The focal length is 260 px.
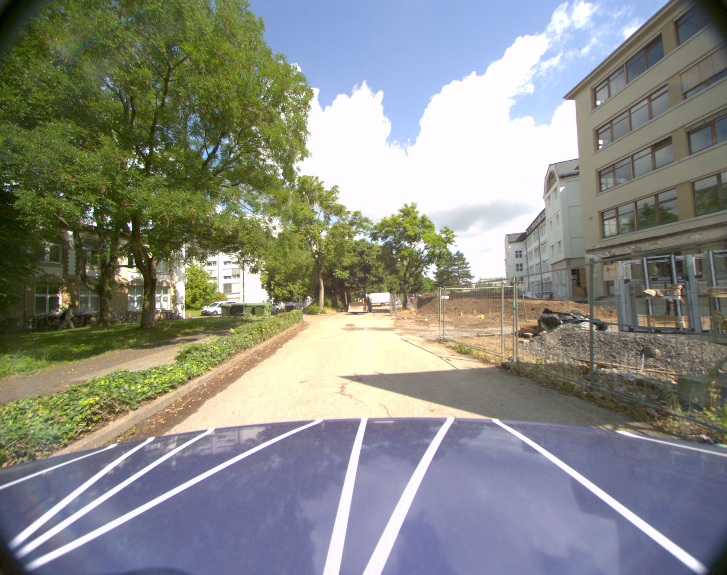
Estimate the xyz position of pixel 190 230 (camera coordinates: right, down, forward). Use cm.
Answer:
(-449, -153, 656)

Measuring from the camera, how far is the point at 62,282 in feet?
59.9

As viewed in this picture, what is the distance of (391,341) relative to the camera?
34.6ft

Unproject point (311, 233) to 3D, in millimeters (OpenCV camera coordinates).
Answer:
(-5074, -5431, 24411)

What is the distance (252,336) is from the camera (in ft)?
26.8

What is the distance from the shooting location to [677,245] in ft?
58.5

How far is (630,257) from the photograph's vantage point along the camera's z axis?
24314 mm

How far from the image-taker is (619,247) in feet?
70.9

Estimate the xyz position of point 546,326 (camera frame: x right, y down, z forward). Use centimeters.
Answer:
(612, 120, 860)

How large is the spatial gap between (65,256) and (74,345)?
591 inches

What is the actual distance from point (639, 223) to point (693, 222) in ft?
29.3

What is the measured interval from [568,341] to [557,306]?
36.3ft

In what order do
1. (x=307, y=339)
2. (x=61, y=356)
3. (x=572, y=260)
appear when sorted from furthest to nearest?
(x=572, y=260) → (x=307, y=339) → (x=61, y=356)

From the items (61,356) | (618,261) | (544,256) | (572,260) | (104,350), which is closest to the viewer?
(61,356)

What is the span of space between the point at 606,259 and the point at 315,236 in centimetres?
2613

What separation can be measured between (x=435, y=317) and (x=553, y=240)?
31.2 metres

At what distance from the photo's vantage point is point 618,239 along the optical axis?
2150cm

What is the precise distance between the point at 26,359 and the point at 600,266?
114ft

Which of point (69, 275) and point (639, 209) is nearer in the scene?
point (69, 275)

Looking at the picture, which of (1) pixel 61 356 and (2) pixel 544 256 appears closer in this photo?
(1) pixel 61 356

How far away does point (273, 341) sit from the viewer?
9899 millimetres

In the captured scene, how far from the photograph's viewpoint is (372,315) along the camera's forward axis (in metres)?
25.7

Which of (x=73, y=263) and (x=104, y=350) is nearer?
(x=104, y=350)
